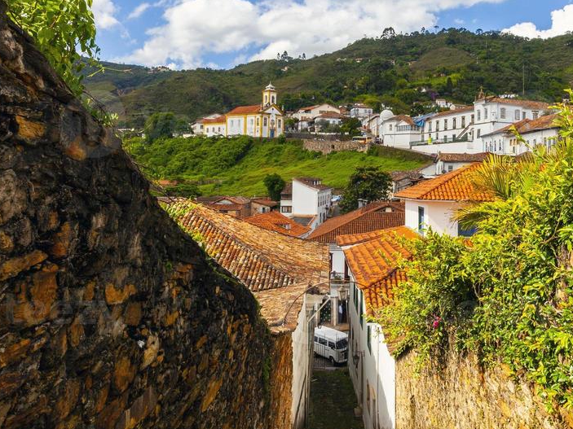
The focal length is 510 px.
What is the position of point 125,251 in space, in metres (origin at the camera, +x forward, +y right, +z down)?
(3.53, -0.99, 0.21)

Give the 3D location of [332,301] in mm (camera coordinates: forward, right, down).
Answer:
(25239, 2381, 4069)

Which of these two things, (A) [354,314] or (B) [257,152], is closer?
(A) [354,314]

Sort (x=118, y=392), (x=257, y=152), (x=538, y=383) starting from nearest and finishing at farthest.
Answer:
(x=118, y=392), (x=538, y=383), (x=257, y=152)

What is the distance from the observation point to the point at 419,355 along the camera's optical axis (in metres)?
8.64

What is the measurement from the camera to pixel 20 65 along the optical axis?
2556 millimetres

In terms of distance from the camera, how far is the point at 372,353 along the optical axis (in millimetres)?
13883

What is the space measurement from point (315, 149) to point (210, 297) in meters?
66.8

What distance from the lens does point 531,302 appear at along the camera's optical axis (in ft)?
15.2

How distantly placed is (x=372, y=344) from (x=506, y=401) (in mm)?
8343

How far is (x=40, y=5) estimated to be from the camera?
3224 millimetres

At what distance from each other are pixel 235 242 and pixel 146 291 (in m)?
11.1

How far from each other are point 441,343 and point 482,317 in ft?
5.83

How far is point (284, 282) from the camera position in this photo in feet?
43.3

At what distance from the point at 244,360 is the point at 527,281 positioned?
3.36m

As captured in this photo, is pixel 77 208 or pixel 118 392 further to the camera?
pixel 118 392

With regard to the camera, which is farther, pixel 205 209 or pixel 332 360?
pixel 332 360

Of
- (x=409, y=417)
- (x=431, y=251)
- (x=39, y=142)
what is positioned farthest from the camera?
(x=409, y=417)

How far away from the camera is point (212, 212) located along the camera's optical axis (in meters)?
17.8

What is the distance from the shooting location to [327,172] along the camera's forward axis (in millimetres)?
61061

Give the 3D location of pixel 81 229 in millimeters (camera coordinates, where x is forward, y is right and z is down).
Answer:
(3065, -1099, 60)

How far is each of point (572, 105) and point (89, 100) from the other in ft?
12.3

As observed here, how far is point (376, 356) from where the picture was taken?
1319cm
